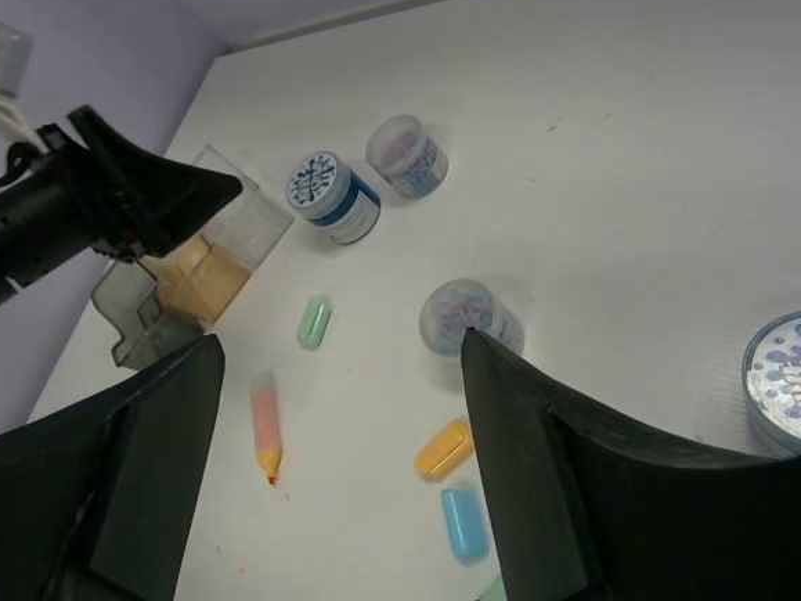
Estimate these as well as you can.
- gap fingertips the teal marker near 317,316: 14.1 in
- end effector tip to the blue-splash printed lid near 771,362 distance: 8.5 in
